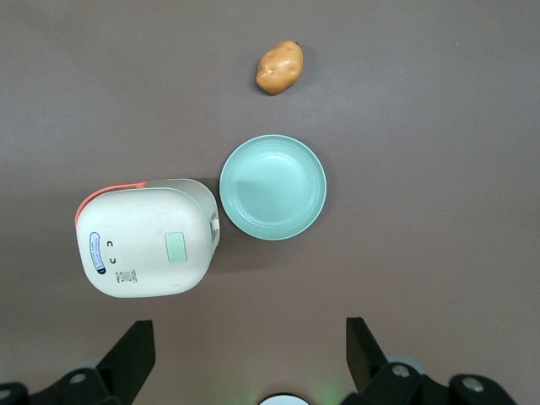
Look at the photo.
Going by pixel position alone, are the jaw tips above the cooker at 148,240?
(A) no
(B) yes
(A) no
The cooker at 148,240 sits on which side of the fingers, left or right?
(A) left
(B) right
(A) left
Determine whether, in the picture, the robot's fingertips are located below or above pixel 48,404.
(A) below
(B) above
(B) above
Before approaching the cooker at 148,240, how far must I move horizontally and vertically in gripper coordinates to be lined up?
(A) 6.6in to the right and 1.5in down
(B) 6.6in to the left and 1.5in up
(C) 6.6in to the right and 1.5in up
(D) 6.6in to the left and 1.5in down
(D) 6.6in to the left and 1.5in down
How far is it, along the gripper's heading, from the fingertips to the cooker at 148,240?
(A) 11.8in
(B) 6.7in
(A) 11.8in
